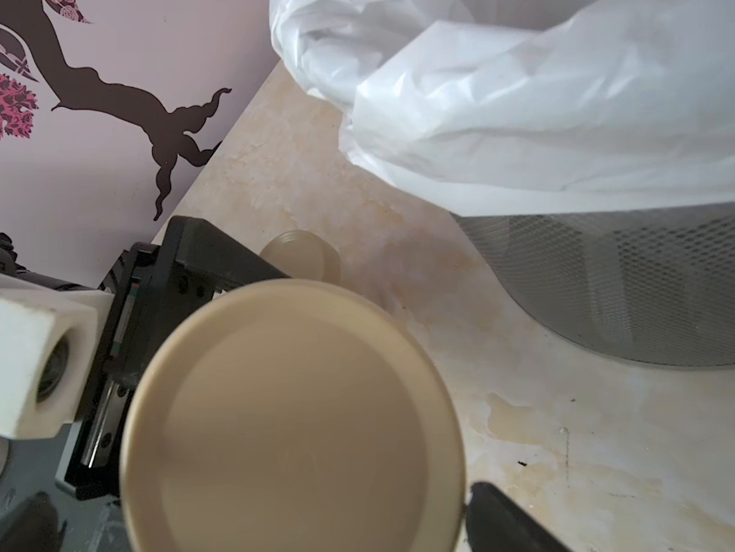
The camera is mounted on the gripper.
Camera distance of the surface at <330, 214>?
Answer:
~500 mm.
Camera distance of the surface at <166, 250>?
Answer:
~161 mm.
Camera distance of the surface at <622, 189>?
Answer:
~123 mm.
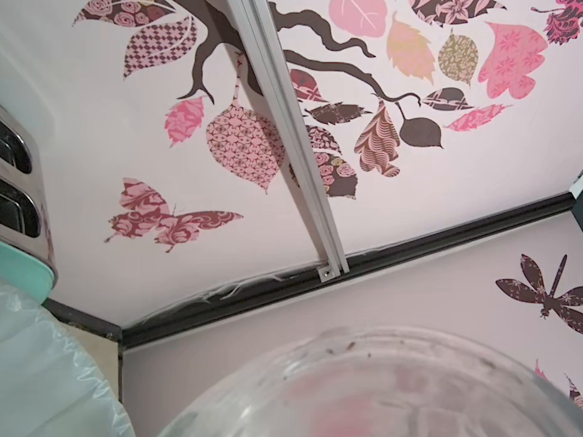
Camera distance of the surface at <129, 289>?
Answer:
~807 mm.
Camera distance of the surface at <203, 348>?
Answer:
~868 mm.
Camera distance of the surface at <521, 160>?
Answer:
~656 mm.
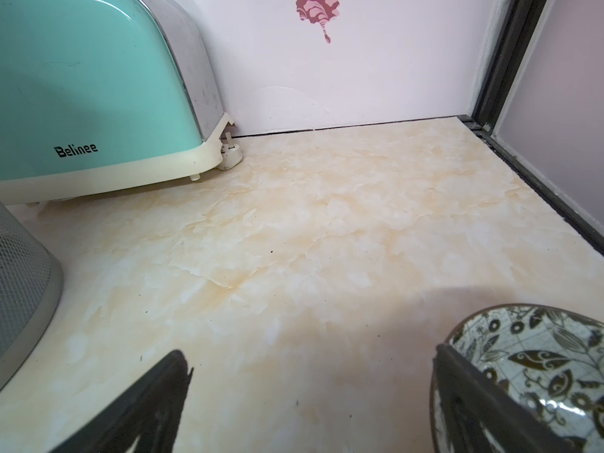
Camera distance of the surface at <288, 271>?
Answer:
~234 mm.
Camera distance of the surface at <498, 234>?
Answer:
~236 mm.
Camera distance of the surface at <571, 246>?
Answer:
~218 mm.
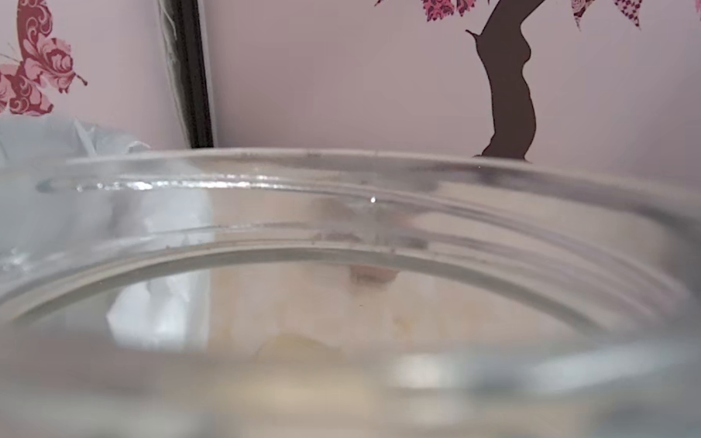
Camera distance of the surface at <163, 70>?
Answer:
~855 mm.
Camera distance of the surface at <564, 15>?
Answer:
~683 mm.
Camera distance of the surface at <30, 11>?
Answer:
~613 mm.
